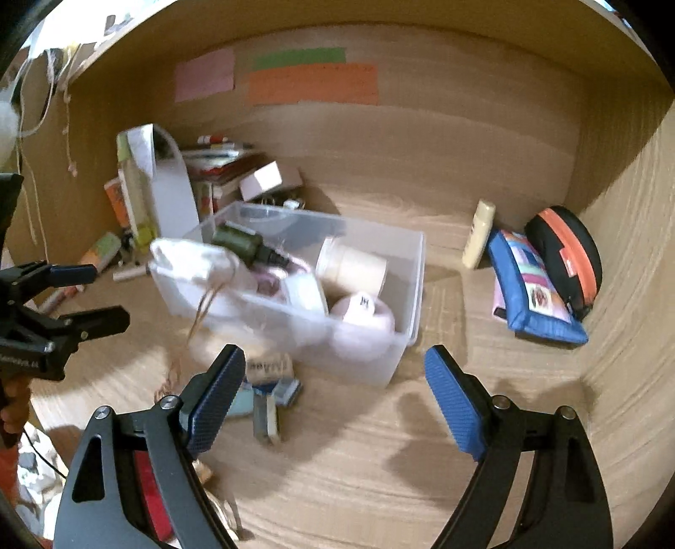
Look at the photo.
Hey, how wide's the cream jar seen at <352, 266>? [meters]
Approx. 0.045 m.
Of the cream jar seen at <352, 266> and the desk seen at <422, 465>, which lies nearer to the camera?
The desk.
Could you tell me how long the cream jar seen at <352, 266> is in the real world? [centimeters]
Approx. 6.9 cm.
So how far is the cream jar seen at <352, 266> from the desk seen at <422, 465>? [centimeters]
Approx. 19.0 cm.
